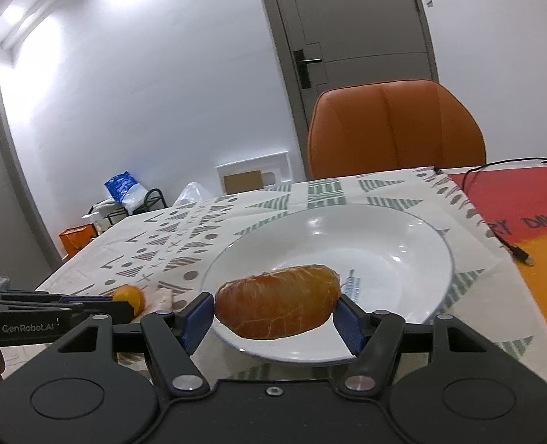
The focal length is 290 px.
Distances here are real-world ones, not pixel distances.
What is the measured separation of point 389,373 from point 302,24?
1723 millimetres

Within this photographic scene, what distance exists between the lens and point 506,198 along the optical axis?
12.36 inches

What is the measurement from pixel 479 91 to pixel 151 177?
2016 mm

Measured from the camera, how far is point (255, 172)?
1753mm

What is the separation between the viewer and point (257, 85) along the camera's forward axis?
5.107 ft

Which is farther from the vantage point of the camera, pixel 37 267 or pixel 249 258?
pixel 37 267

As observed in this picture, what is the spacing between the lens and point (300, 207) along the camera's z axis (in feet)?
1.352

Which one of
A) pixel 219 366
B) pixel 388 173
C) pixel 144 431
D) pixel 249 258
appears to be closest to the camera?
pixel 144 431

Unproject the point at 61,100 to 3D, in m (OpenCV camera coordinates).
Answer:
(-1.693, -0.987, 1.748)

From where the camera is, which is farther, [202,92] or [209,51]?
[202,92]

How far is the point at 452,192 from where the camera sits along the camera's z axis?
32.2 centimetres

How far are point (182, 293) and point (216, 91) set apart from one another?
1583 millimetres

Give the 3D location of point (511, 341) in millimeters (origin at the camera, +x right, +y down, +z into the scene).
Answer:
(161, 79, 137)

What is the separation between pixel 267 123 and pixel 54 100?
1817mm

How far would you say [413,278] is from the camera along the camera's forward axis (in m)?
0.210

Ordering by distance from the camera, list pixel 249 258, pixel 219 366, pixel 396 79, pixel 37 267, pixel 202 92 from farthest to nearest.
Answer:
pixel 37 267 → pixel 202 92 → pixel 396 79 → pixel 249 258 → pixel 219 366

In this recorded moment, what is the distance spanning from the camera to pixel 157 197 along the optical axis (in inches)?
75.58

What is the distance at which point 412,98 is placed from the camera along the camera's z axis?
66.9cm

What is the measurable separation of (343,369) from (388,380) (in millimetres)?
133

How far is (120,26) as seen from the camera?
57.57 inches

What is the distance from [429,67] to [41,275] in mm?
3467

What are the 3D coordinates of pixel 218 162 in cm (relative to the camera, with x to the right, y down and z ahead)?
(-34.6, -37.6, 180.3)
